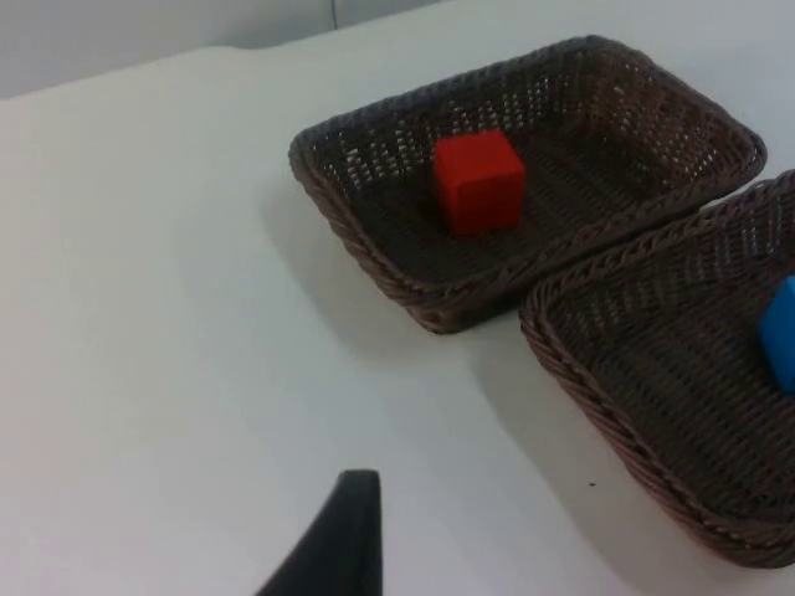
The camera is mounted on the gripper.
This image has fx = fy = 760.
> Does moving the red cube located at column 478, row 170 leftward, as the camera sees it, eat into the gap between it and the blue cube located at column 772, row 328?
No.
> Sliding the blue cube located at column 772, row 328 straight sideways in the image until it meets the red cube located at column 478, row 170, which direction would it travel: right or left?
Left.
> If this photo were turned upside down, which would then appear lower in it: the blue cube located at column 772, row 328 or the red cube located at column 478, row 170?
The red cube.
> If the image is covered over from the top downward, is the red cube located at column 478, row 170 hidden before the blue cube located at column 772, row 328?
Yes.
